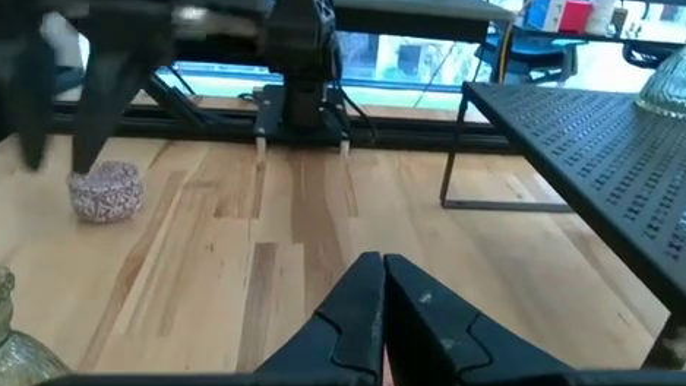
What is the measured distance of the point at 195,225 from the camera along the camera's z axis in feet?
1.453

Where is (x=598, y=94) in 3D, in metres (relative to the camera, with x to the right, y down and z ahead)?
(0.248, -0.095, 0.459)

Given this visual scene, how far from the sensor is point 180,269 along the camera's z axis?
1.273ft

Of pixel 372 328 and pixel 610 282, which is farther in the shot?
pixel 610 282

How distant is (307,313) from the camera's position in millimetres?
357

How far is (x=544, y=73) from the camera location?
3.039m

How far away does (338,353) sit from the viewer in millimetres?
63

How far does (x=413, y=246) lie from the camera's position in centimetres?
44.5

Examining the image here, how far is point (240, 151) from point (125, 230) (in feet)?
0.649

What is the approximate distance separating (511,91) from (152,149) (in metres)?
0.410

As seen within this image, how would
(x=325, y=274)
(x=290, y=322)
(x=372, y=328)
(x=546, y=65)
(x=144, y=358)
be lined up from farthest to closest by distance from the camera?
(x=546, y=65) > (x=325, y=274) > (x=290, y=322) > (x=144, y=358) > (x=372, y=328)

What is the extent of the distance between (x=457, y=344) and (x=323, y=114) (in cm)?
60.2

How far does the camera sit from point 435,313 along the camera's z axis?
0.245 ft

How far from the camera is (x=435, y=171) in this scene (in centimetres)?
58.9

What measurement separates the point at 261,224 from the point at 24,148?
25.4cm

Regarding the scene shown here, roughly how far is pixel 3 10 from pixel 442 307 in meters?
0.230

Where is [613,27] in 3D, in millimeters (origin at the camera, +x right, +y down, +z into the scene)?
(1259, -772, 2200)

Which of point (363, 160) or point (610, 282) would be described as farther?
point (363, 160)

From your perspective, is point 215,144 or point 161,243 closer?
point 161,243

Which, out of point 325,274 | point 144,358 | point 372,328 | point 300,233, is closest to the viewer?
point 372,328

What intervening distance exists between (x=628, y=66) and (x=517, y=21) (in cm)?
123.8

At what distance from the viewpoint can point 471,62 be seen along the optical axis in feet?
10.122

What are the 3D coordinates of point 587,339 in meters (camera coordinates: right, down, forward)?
(0.184, 0.111, 0.357)
